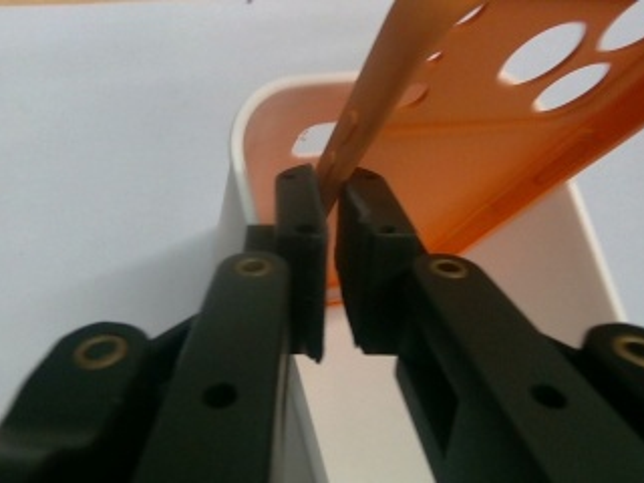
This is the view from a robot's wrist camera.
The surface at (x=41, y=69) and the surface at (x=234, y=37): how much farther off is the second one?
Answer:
Roughly 0.034m.
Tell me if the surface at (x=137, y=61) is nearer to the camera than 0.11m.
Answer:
no
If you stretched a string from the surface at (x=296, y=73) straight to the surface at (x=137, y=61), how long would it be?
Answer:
0.077m or so.
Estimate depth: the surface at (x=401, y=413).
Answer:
That's 0.191m.
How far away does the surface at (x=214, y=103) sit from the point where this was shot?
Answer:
I'd say 0.204m.
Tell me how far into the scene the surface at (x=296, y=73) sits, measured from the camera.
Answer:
Estimated at 0.222m.
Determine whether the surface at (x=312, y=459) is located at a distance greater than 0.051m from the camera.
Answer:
yes
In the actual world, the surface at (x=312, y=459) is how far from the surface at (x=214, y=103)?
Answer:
Looks like 0.167m.
